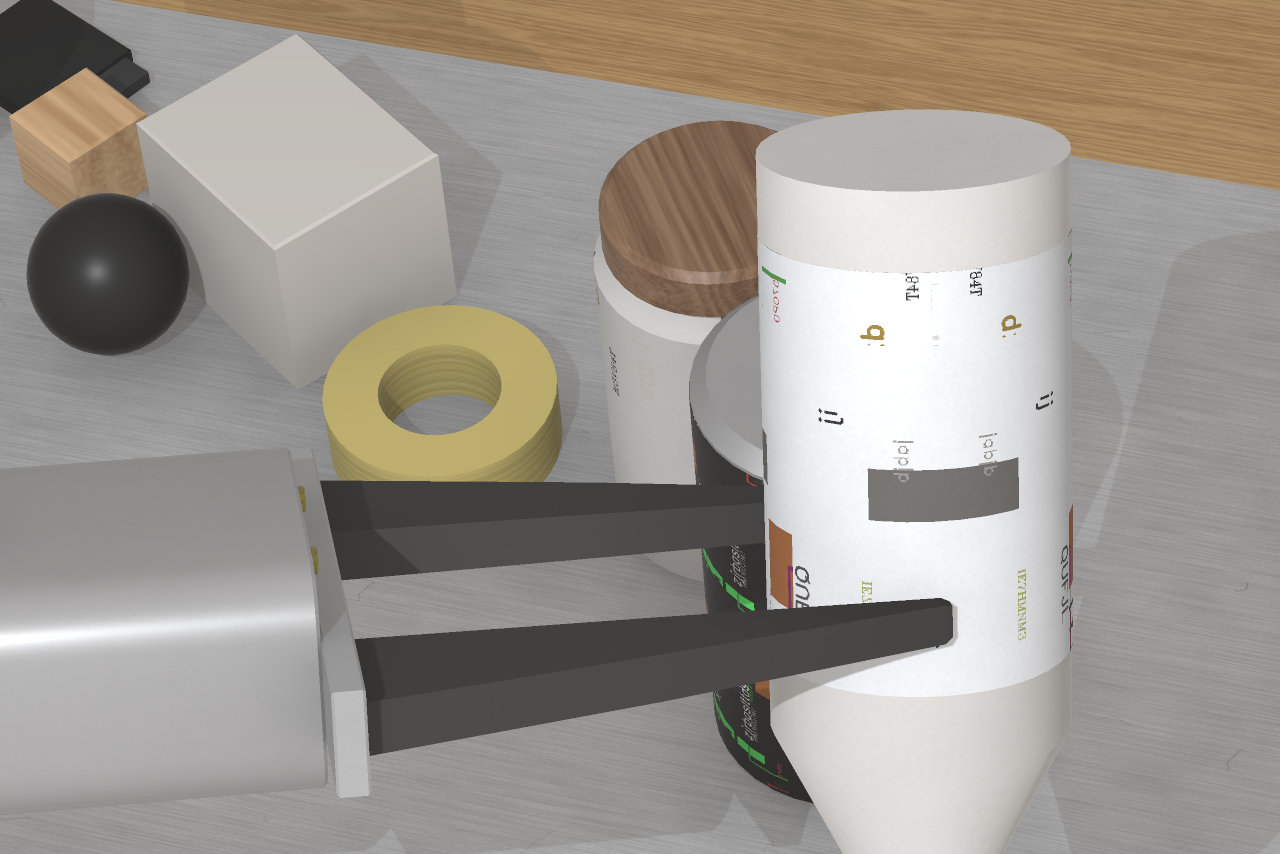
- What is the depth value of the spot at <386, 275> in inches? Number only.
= 46.6
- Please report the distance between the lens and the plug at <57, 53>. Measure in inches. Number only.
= 50.2
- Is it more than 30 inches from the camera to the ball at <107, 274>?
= yes
